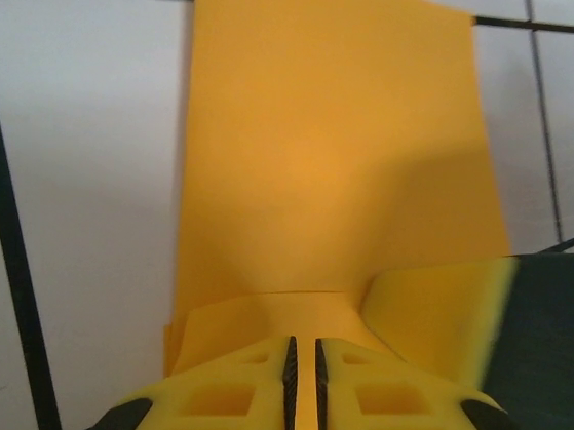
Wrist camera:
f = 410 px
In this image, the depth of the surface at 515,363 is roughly 80 millimetres.
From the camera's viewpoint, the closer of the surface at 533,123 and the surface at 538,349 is the surface at 538,349.
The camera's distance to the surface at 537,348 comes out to 80 millimetres.
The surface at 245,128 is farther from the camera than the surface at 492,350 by 28 millimetres.
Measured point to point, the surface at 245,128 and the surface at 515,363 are 84 millimetres apart.
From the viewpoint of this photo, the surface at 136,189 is 97 millimetres away.
